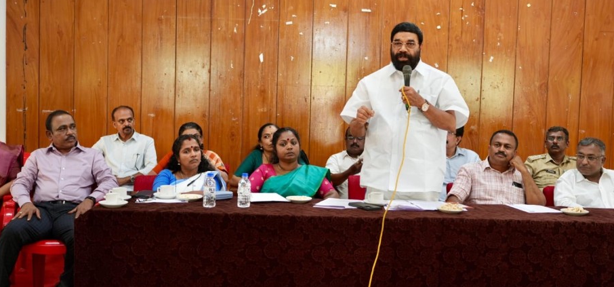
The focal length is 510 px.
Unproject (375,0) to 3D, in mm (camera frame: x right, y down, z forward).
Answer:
(579, -1203, 4287)

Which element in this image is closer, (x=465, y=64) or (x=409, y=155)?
(x=409, y=155)

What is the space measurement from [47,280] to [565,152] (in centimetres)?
410

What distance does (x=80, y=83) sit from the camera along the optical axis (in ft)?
14.0

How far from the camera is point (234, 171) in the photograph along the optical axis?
4420mm

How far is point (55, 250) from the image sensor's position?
2654mm

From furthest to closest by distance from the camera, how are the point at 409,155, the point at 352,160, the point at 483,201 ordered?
1. the point at 352,160
2. the point at 483,201
3. the point at 409,155

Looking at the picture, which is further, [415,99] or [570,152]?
[570,152]

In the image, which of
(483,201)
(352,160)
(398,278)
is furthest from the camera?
(352,160)

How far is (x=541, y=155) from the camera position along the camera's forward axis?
3.90m

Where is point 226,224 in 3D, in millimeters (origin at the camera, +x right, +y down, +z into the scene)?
(-327, 326, 2047)

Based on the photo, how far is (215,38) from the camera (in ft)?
14.1

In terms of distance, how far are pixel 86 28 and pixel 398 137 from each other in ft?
9.95

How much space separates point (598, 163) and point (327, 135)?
2138mm

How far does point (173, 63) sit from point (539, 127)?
3.19 meters

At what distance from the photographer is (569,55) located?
14.2 feet

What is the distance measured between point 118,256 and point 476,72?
3.36m

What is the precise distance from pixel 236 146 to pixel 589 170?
2683 mm

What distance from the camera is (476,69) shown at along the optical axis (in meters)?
4.34

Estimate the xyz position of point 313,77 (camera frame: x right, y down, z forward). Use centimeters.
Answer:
(6, -57, 435)

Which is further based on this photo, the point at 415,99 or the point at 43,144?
the point at 43,144

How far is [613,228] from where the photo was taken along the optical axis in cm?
204

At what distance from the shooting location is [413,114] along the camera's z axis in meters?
2.49
